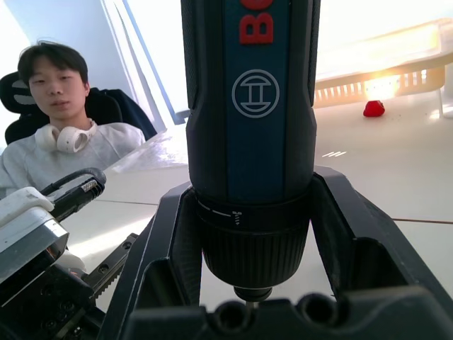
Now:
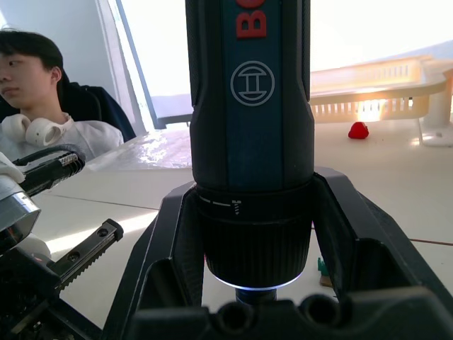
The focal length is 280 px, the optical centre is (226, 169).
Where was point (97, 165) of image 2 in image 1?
[121, 166]
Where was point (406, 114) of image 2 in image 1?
[420, 88]
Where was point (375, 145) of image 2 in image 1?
[391, 122]
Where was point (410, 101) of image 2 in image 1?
[424, 74]
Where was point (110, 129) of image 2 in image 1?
[131, 129]
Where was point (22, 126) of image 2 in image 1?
[53, 136]
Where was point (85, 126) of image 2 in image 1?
[108, 129]
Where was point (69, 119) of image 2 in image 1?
[93, 124]
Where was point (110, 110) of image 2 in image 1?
[129, 111]
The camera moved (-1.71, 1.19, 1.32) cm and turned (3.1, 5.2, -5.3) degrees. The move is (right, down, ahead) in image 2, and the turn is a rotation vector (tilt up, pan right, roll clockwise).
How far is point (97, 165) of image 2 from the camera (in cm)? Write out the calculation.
Match in image 1: (121, 166)
Lens distortion: small
With the camera's turn undone = (121, 166) rotated by (-3.1, -5.2, 5.3) degrees = (91, 170)
Shift in x = 91 - 97 = -6 px, too small to triangulate
Estimated depth ≈ 61.3 cm
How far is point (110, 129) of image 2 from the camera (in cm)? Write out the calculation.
Match in image 1: (131, 129)
Lens distortion: small
With the camera's turn undone = (131, 129) rotated by (-3.1, -5.2, 5.3) degrees = (106, 133)
Shift in x = 106 - 110 = -4 px, too small to triangulate
Estimated depth ≈ 93.2 cm
